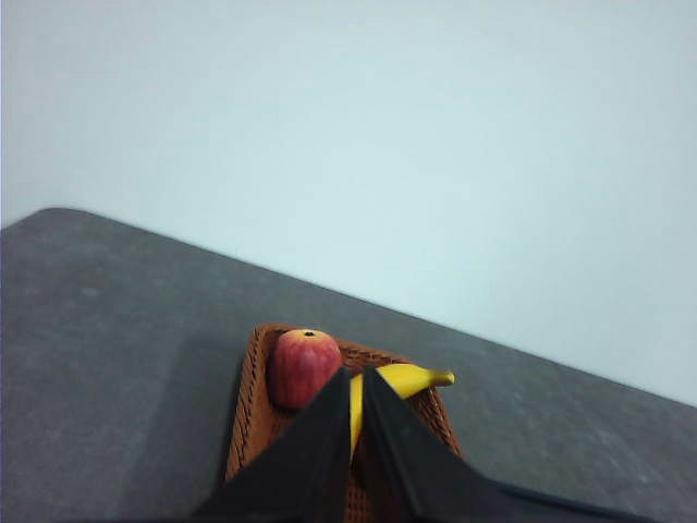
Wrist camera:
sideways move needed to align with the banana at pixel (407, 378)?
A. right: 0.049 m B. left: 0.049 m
A. right: 0.049 m

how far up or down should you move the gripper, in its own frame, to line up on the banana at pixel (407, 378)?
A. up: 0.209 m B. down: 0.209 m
B. down: 0.209 m

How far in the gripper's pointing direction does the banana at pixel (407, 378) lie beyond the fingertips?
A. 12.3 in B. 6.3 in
A. 12.3 in

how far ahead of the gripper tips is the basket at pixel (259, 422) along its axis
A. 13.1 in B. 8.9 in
B. 8.9 in

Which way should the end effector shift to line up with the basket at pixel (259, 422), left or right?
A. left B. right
A. left

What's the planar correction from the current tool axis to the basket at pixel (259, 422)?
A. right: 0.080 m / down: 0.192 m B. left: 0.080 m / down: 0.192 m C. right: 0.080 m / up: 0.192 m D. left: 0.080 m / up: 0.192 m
B. left: 0.080 m / down: 0.192 m

